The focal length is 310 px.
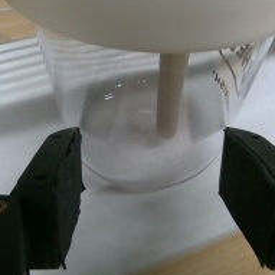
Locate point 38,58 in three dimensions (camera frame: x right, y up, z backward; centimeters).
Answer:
(-5.9, 4.7, -18.1)

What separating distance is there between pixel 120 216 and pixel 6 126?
2.91 inches

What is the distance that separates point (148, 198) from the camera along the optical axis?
13.0cm

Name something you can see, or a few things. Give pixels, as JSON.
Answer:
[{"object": "pale stick", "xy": [172, 94]}, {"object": "clear plastic cup", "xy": [140, 112]}]

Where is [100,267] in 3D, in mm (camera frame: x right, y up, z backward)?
(-14, -50, -119)

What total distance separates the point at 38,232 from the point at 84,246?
0.06 meters

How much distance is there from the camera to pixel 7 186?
0.14 meters

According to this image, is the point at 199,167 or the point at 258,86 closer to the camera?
the point at 199,167

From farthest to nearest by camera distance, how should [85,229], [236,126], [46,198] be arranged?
[236,126]
[85,229]
[46,198]

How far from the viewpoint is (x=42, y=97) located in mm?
164

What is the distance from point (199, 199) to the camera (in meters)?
0.13

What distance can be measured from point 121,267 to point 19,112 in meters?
0.09

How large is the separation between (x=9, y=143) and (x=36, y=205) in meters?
0.09

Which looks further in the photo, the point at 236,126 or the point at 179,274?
the point at 236,126

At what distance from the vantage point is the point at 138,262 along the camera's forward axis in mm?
121

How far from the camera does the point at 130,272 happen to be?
0.390ft

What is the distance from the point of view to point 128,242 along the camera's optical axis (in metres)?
0.12

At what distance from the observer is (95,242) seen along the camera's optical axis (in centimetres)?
12.4
